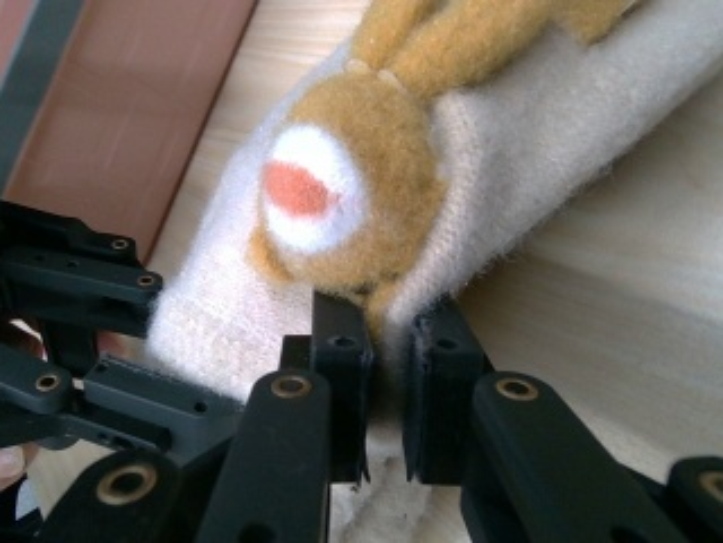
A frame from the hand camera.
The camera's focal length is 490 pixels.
- What is the distance between the camera and point (667,136)? Give it in cm. Round it.
- 12 cm
- Give me the range from the camera to point (147,207). Give it in cm. Round it.
- 24 cm
- Point (484,209) further away than point (529,469)?
- yep
- distance from camera to point (236,32)? Give it in cm. Round it.
- 25 cm
- Which one is deeper in the image, point (53,485) or point (202,261)?
- point (53,485)
